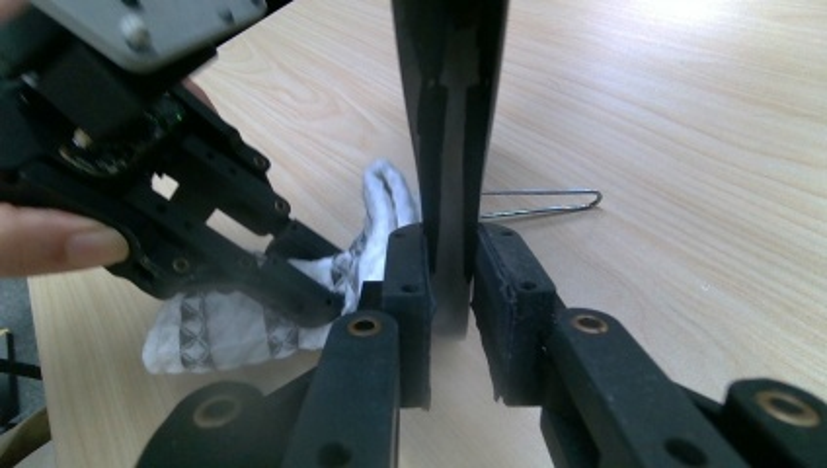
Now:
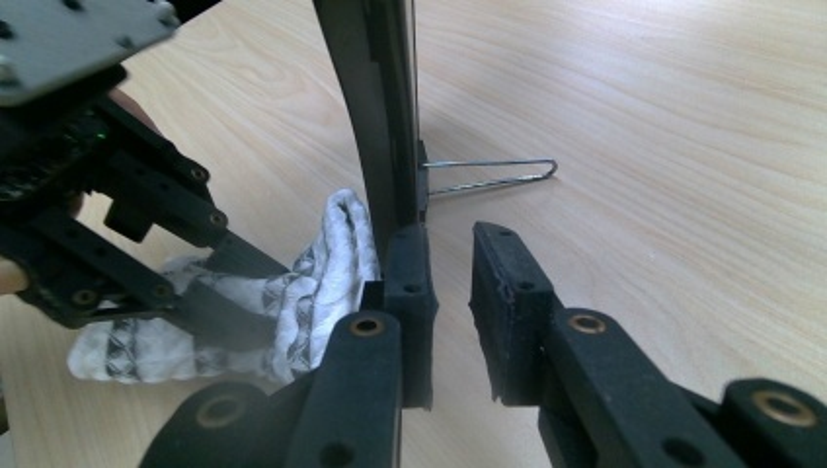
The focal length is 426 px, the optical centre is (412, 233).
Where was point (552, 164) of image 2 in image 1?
[597, 195]
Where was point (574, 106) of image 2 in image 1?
[615, 132]
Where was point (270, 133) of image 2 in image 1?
[306, 156]
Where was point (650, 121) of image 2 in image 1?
[695, 148]
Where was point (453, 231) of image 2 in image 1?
hidden
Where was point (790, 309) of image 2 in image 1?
out of view
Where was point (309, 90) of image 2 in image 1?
[343, 113]
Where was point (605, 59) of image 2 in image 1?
[645, 84]
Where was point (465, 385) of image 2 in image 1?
[514, 419]
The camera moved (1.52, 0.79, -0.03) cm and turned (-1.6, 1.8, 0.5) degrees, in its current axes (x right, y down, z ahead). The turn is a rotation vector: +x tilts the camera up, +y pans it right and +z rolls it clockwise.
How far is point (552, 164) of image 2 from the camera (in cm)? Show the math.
Match in image 1: (597, 195)
Lens distortion: small
Corrected for the turn = (597, 195) rotated by (1.6, -1.8, -0.5) degrees = (581, 182)
Disparity in x = 581 - 552 = 29 px
Pixels from centre = 581 - 412 = 169 px
Depth = (focal length * move right - pixels from centre * move ahead) / disparity = (426 * 1.52 - 169 * (-0.03)) / 29 = (647.52 - (-5.07)) / 29 = 652.59 / 29 = 22.5 cm
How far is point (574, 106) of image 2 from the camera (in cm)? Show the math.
Match in image 1: (615, 132)
Lens distortion: small
Corrected for the turn = (615, 132) rotated by (1.6, -1.8, -0.5) degrees = (599, 119)
Disparity in x = 599 - 574 = 25 px
Pixels from centre = 599 - 412 = 187 px
Depth = (focal length * move right - pixels from centre * move ahead) / disparity = (426 * 1.52 - 187 * (-0.03)) / 25 = (647.52 - (-5.61)) / 25 = 653.13 / 25 = 26.1 cm
